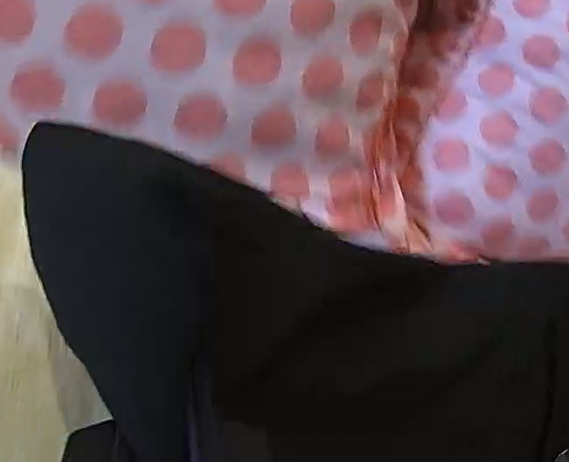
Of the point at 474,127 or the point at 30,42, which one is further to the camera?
the point at 474,127

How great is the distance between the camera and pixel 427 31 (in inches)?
16.51

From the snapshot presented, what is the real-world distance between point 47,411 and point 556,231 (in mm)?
406

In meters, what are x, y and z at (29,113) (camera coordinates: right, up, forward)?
(-0.139, 0.067, 0.266)

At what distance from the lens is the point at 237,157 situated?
31.8 centimetres

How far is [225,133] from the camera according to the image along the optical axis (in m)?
0.308

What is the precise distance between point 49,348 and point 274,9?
0.704 feet

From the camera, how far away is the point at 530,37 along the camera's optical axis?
1.184 feet

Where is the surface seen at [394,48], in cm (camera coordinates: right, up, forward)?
(7.9, 12.3, 34.3)

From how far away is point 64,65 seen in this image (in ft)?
0.846

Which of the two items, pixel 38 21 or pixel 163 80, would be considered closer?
pixel 38 21

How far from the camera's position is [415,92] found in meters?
0.416

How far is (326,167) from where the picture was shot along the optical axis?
0.348 m

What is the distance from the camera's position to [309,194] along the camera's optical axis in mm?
343

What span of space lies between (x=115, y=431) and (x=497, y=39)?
0.397 m

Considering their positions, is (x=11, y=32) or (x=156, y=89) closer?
(x=11, y=32)

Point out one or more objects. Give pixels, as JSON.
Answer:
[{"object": "black fabric pants", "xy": [387, 344]}]

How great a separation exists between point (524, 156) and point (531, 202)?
38 millimetres
